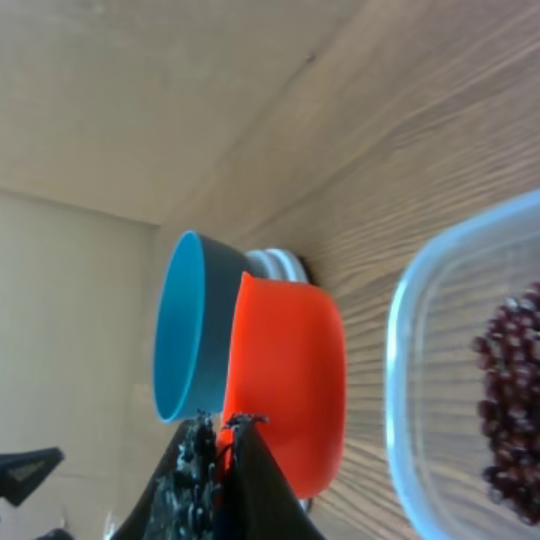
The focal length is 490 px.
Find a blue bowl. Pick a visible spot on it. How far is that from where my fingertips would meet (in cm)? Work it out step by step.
Where the fingertips would meet: pixel (230, 446), depth ≈ 9.5 cm
Blue bowl: pixel (207, 264), depth ≈ 37.2 cm
Ahead = object depth - fingertip depth = 37.2 - 9.5 = 27.7 cm
Right of the fingertips ≈ -1.8 cm
Down from the fingertips ≈ -3.7 cm
Distance = √(ahead² + right² + down²) = √(27.7² + (-1.8)² + (-3.7)²) = 28.0 cm
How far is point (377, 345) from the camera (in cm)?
32.4
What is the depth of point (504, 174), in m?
0.250
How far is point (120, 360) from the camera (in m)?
1.191
